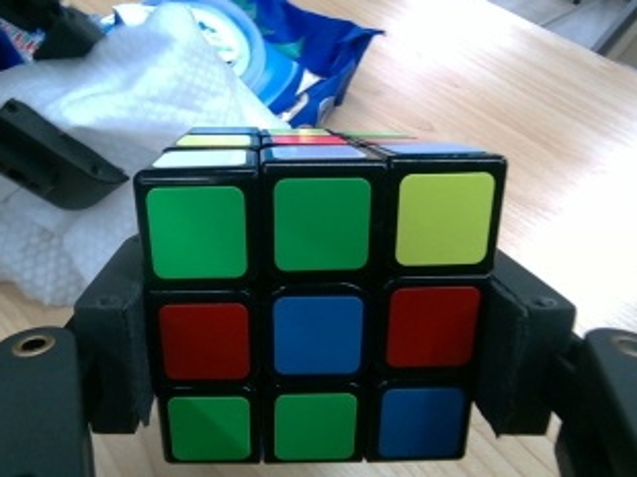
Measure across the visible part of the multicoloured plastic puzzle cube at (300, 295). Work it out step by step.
True size ≈ 5.7 cm
Edges: (146, 295), (484, 295)
Size in pixels = 484 - 146 = 338 px
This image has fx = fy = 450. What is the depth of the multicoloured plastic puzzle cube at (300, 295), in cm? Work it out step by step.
Distance = focal length * true size / size in pixels = 450 * 5.7 / 338 = 7.6 cm
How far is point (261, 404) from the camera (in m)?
0.080
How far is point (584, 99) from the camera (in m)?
0.328
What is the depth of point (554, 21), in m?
2.328
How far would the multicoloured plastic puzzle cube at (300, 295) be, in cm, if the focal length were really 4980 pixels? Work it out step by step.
Distance = focal length * true size / size in pixels = 4980 * 5.7 / 338 = 84.0 cm
